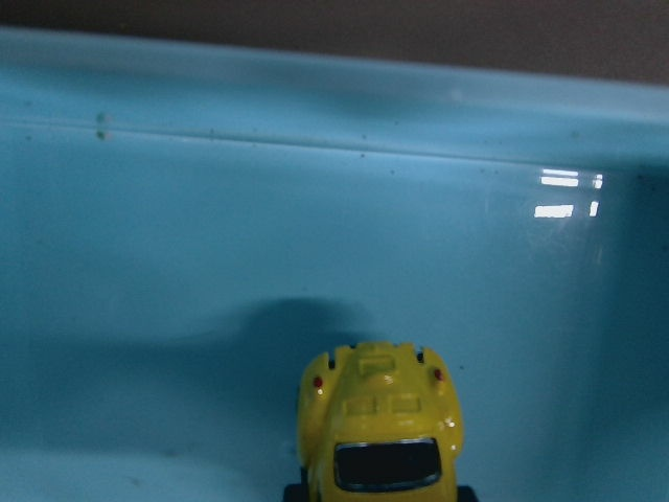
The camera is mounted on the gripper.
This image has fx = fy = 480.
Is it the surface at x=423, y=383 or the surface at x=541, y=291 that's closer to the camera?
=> That's the surface at x=423, y=383.
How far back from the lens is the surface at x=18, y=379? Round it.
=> Roughly 7 inches from the viewpoint.
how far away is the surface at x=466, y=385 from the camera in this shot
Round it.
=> It's 7 inches away.
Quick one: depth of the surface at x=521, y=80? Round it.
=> The surface at x=521, y=80 sits about 6 inches away.
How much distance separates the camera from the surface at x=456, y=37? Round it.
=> Maybe 6 inches.
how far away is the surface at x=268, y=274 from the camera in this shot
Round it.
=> The camera is 7 inches from the surface at x=268, y=274.
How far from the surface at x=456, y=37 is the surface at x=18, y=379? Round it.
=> Roughly 8 inches in a straight line.
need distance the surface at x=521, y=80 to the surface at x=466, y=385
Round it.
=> Roughly 4 inches in a straight line.
